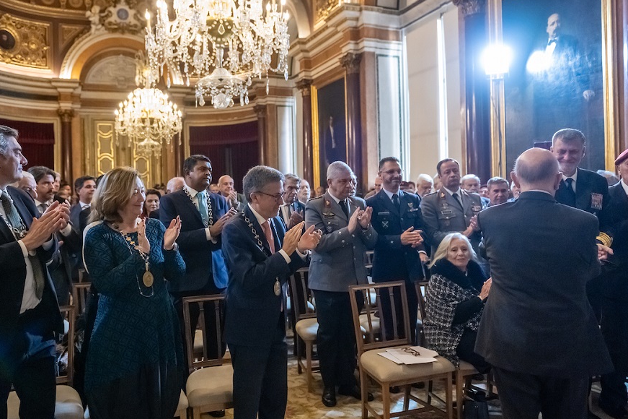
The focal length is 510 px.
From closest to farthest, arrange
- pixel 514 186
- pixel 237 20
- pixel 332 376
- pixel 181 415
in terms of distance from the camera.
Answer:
pixel 181 415 → pixel 332 376 → pixel 514 186 → pixel 237 20

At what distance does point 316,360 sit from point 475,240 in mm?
1687

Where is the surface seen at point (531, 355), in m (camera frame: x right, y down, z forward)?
(0.88, 0.59, 2.09)

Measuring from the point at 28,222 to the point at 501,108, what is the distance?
529 centimetres

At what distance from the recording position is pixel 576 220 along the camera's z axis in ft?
6.85

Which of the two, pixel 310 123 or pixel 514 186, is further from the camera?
pixel 310 123

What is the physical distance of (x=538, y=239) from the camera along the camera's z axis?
2081 millimetres

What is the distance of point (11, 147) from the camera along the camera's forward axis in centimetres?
212

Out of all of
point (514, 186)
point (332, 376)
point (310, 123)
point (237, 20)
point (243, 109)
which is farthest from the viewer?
point (243, 109)

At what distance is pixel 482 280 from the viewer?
324 cm

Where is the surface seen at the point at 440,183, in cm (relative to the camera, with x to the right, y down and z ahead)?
(108, -22, 441)

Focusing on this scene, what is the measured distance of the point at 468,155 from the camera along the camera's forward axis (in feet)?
20.7

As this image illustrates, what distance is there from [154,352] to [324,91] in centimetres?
770

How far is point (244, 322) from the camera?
2.42 m

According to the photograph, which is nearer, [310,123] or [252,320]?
[252,320]

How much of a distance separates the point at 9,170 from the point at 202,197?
1.72m

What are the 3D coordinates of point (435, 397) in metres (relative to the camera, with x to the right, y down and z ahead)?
(0.80, 1.25, 3.41)

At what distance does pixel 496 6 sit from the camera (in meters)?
6.05

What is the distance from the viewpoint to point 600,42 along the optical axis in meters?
4.96

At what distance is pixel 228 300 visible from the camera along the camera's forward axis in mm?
2497

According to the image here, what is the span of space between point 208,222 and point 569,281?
2.45 metres

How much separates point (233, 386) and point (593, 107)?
14.4ft

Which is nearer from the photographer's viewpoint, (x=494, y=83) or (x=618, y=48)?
(x=618, y=48)
